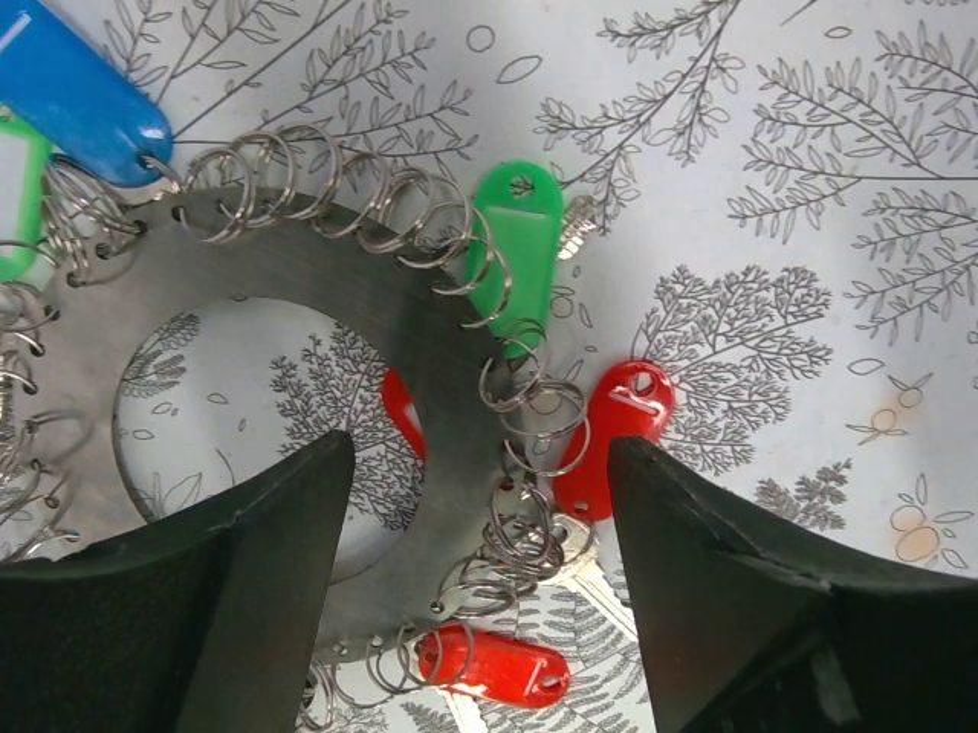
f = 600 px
Which direction, right or left as seen in the image, should the blue tag located at (58,84) be nudged to get it farther from the silver key located at (582,576)?
left

If the centre marker had to be moved to sit on the green tag located at (25,151), should the marker go right or left?
left

If the silver key located at (582,576) slid into the blue tag located at (58,84), which way would the blue tag located at (58,84) get knocked from the camera's view, right or left?
left

